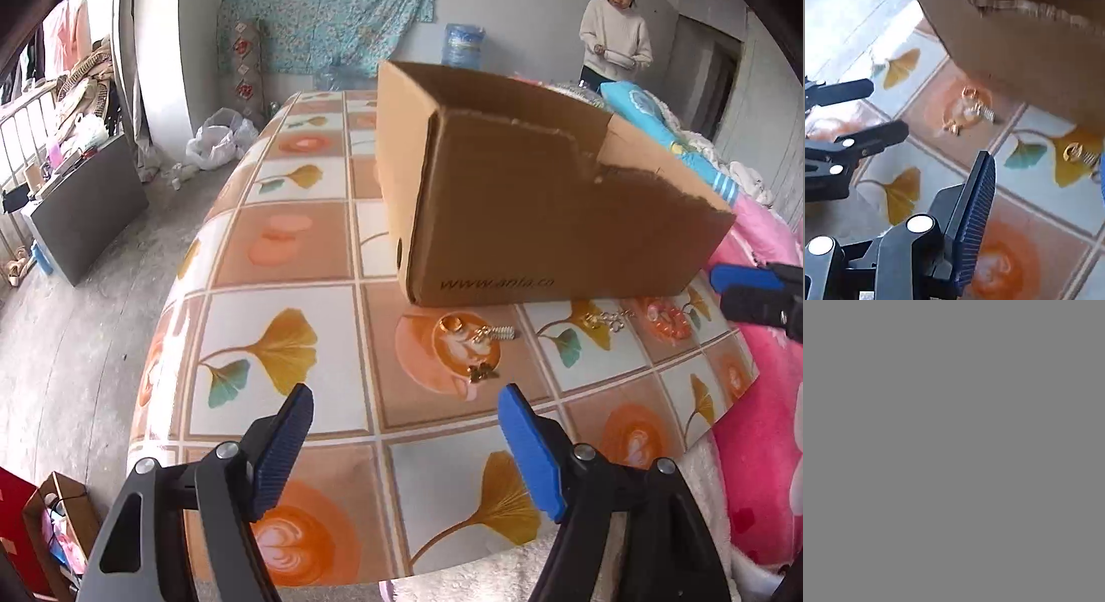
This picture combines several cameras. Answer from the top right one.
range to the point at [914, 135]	30.9 cm
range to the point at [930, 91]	32.6 cm
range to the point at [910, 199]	28.0 cm
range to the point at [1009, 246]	22.8 cm
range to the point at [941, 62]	34.0 cm
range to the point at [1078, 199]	22.2 cm
